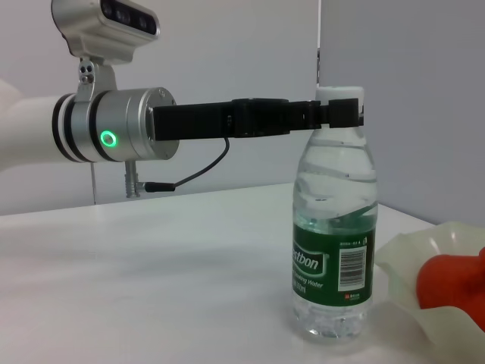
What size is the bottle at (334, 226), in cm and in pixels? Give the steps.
True size ~ 16.8 cm
Edge pixels: (333, 337), (336, 88)
Size in the image = sqrt((336 - 333)**2 + (337 - 88)**2) = 249 px
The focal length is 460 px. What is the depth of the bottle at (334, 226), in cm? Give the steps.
Depth = focal length * true size / size in the image = 460 * 16.8 / 249 = 31.0 cm
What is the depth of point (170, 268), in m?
0.473
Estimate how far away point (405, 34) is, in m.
0.627
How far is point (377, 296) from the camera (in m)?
0.403
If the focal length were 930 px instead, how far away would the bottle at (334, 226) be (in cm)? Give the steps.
Depth = focal length * true size / size in the image = 930 * 16.8 / 249 = 62.7 cm
